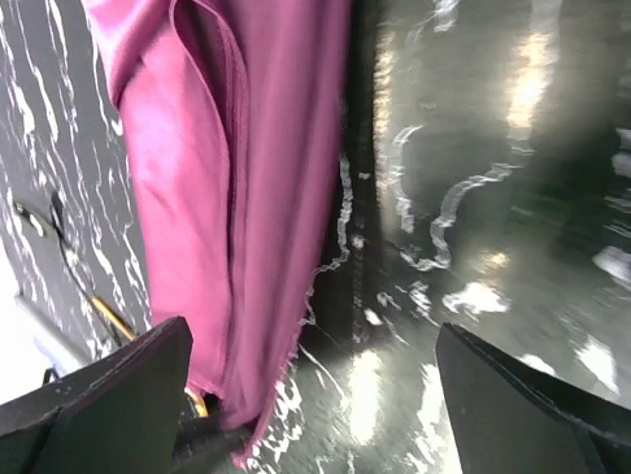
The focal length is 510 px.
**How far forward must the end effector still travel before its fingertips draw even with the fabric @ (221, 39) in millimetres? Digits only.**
109

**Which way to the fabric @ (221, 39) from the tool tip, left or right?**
left

